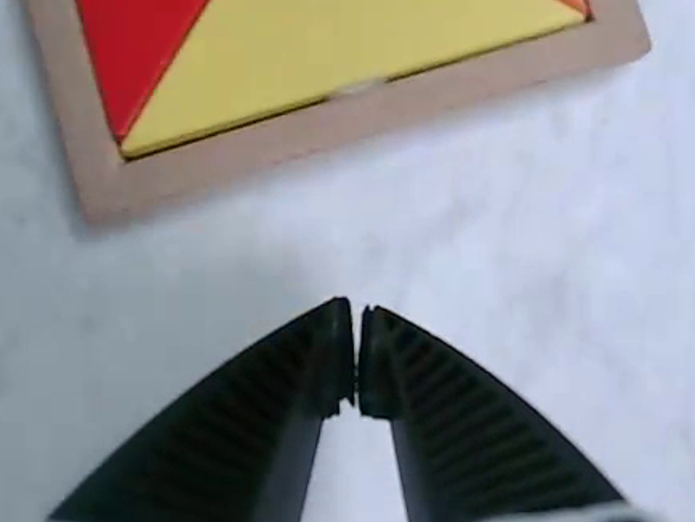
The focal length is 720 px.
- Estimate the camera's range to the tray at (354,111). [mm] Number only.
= 161
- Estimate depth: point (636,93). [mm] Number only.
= 163
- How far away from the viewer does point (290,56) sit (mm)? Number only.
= 161
